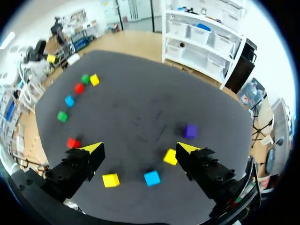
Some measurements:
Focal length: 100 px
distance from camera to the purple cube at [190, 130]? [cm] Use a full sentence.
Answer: The purple cube at [190, 130] is at a depth of 23.1 centimetres.
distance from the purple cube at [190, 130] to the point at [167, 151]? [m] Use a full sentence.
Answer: The 3D distance between the purple cube at [190, 130] and the point at [167, 151] comes to 0.080 metres.
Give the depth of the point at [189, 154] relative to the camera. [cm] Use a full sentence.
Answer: The camera sees the point at [189, 154] at a depth of 7.4 centimetres.
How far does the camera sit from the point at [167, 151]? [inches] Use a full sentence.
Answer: From where the picture was taken, the point at [167, 151] is about 8.7 inches away.
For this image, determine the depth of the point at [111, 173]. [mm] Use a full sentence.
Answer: From where the picture was taken, the point at [111, 173] is about 217 millimetres away.
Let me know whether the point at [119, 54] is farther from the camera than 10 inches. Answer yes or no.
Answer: yes
